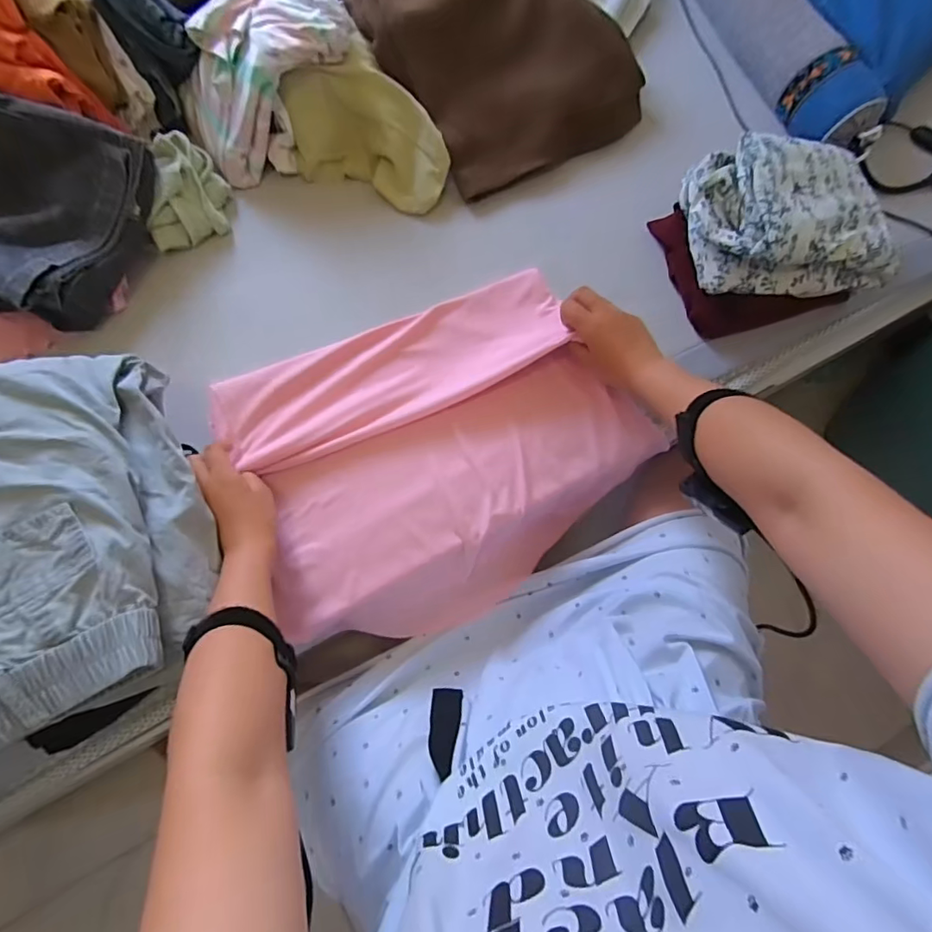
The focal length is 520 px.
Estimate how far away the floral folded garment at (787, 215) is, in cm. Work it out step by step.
Edges: (683, 215), (885, 216)
Actual size ≈ 22.0 cm
Size in pixels = √((885 - 683)² + (216 - 215)²) = 202 px
Depth = focal length · actual size / size in pixels = 520 · 22.0 / 202 = 56.6 cm
